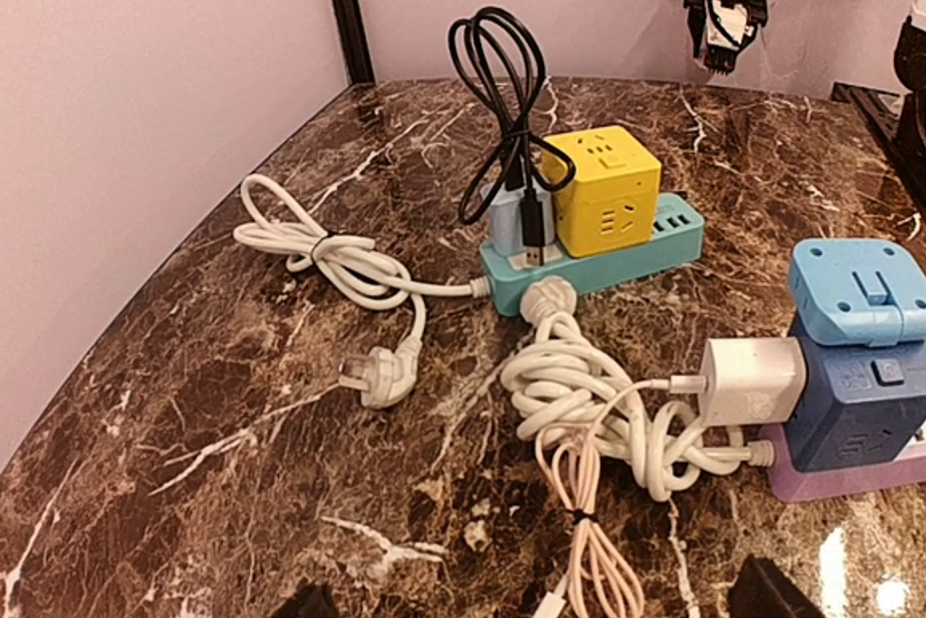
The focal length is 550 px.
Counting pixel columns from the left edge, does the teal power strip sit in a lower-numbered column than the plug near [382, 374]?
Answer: no
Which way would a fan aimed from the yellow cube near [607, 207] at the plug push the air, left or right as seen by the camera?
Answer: left
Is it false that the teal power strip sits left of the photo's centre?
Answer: yes
